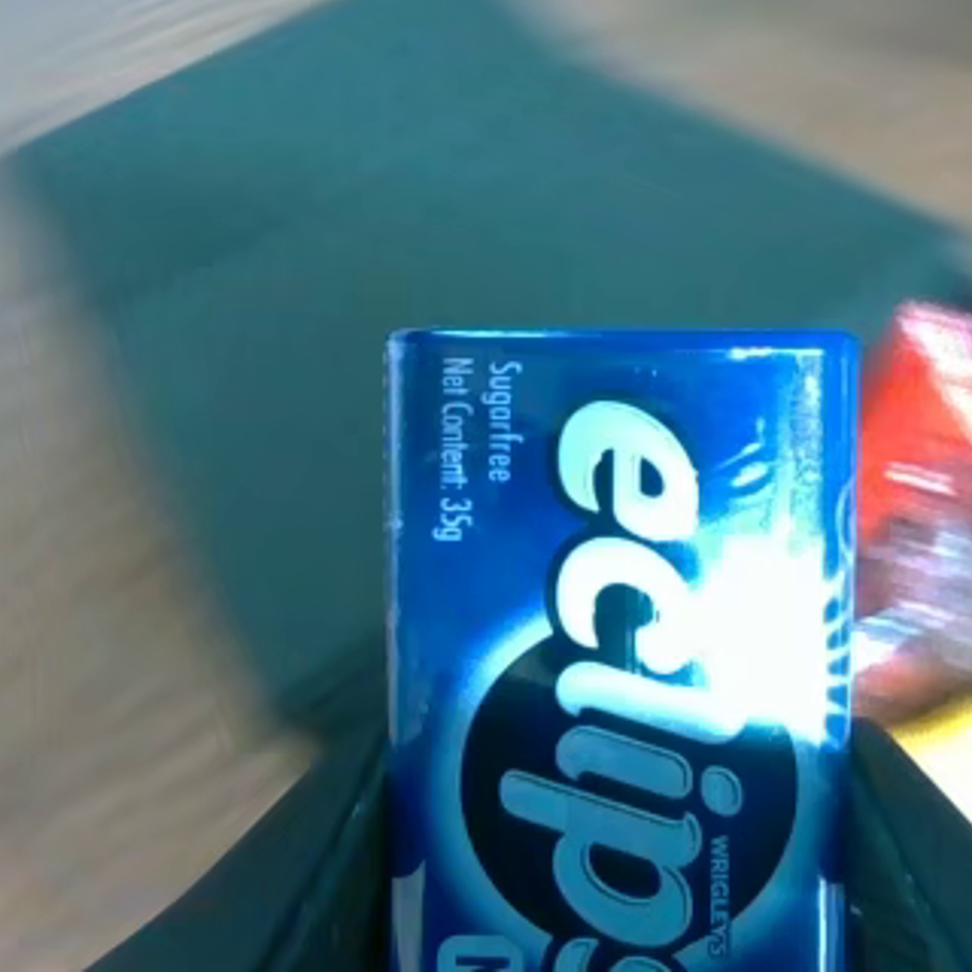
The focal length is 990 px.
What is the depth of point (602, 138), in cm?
33.6
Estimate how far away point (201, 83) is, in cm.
35.9
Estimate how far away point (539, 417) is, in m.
0.08
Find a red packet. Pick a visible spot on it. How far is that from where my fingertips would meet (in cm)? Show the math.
Where the fingertips would meet: at (598, 776), depth: about 9.5 cm
Red packet: at (961, 496), depth: about 24.7 cm
Forward = object depth - fingertip depth = 24.7 - 9.5 = 15.2 cm
Right of the fingertips: about 8.9 cm
Down from the fingertips: about -1.6 cm
Straight-line distance = sqrt(forward^2 + right^2 + down^2) = sqrt(15.2^2 + 8.9^2 + (-1.6)^2) = 17.7 cm
